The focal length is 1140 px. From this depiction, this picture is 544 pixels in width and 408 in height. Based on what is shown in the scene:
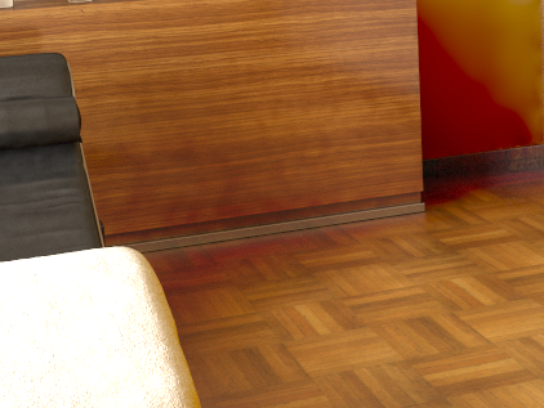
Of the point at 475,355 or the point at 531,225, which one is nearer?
the point at 475,355

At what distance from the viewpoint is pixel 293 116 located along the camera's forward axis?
164 inches

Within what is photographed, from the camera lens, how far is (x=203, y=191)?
163 inches

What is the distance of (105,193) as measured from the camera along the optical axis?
4.03 metres

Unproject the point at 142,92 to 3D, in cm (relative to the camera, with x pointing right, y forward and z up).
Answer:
(-45, 398, 39)

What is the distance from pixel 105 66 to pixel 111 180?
40 centimetres

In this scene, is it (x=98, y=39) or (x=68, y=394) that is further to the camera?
(x=98, y=39)

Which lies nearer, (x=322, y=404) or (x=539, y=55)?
(x=322, y=404)

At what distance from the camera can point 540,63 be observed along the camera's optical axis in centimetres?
489

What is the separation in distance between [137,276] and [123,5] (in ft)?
5.92

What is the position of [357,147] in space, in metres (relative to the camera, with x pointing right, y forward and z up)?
(0.32, 4.26, 0.21)

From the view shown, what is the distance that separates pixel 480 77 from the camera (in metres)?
4.82

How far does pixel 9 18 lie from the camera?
12.5 feet

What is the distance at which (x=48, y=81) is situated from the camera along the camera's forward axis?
10.8 feet

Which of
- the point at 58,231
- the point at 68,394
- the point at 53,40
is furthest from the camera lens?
the point at 53,40

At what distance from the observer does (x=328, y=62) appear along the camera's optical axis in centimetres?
415

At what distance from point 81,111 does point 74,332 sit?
189 centimetres

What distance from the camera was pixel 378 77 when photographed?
13.8 ft

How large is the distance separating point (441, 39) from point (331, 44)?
0.78 m

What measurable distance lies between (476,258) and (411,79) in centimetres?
79

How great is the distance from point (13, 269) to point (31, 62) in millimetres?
1158

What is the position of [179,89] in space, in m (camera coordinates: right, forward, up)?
(-0.32, 4.02, 0.41)

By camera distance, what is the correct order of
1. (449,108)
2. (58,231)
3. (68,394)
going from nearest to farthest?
1. (68,394)
2. (58,231)
3. (449,108)
